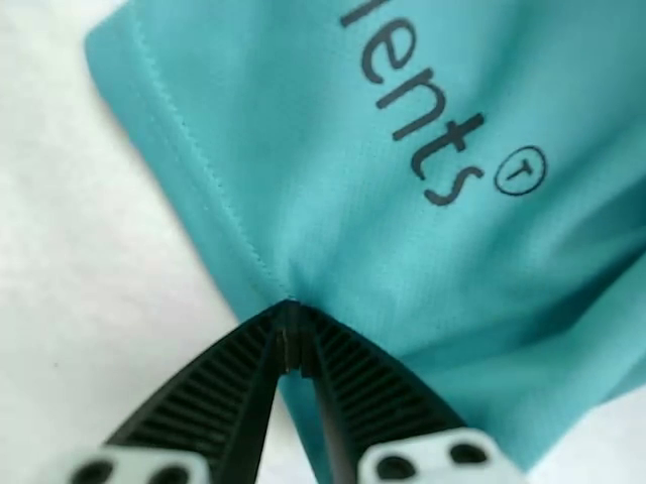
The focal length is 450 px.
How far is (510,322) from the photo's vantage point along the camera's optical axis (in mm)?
122

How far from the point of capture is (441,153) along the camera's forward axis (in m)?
0.110

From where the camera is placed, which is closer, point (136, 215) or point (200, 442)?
point (200, 442)

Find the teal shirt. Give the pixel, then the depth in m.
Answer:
(404, 221), 0.113 m

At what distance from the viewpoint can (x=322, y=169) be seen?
0.362 feet

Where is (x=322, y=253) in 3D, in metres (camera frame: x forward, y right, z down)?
(0.122, 0.000, 0.003)

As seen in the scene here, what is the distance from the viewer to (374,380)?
0.088 m

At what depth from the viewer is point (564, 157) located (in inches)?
4.22

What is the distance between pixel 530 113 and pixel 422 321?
0.063m

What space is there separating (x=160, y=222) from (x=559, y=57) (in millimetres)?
113

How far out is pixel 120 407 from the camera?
0.135m

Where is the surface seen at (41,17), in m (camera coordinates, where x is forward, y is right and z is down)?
(0.113, -0.070, -0.056)

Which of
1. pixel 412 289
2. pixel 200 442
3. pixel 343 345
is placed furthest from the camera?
pixel 412 289

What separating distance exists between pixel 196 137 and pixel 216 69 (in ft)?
0.058

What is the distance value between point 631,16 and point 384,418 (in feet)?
0.332

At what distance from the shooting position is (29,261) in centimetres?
12.7

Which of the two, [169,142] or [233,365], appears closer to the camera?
[233,365]

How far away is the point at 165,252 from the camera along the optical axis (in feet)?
0.403
